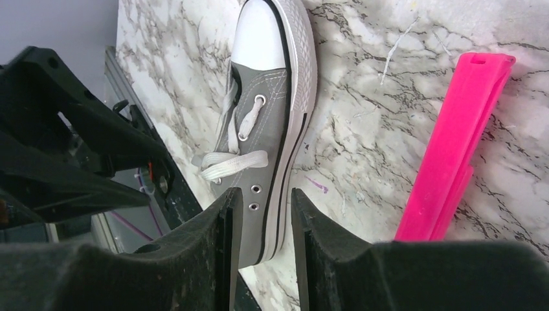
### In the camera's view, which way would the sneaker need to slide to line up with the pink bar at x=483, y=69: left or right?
Right.

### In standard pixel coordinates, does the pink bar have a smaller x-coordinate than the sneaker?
No.

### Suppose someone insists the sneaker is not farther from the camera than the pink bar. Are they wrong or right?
Wrong.

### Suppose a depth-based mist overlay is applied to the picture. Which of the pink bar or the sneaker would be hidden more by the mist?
The sneaker.

